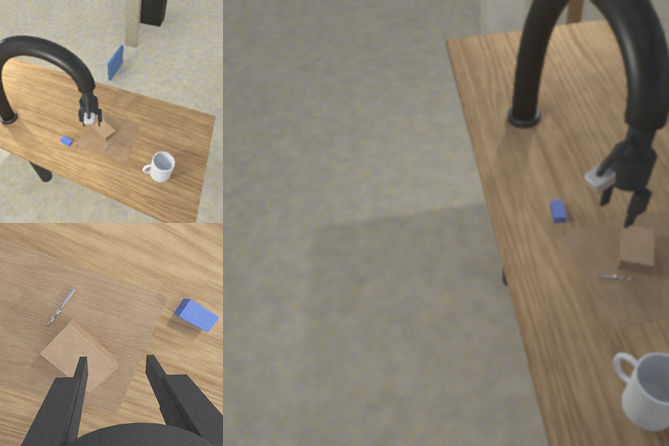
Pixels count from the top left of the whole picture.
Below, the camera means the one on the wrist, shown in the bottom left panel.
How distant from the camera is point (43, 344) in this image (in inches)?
9.58

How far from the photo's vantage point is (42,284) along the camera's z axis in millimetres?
215

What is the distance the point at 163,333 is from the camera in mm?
251

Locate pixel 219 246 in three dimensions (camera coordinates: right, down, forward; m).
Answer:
(0.147, -0.120, 0.215)

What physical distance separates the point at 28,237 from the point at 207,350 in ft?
1.043

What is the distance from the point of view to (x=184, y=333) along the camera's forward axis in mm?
253

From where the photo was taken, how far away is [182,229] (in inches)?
8.09

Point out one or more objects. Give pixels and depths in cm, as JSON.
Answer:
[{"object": "box", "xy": [76, 347], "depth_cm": 21.5}, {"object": "block", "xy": [196, 315], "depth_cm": 22.5}]

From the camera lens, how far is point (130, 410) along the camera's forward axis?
11.72 inches

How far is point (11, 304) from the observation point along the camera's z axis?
0.723 ft

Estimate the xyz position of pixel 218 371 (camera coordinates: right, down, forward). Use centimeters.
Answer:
(19.0, 6.6, 28.1)

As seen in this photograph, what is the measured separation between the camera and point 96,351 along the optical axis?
8.61 inches

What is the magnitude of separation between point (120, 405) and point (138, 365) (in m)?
0.092
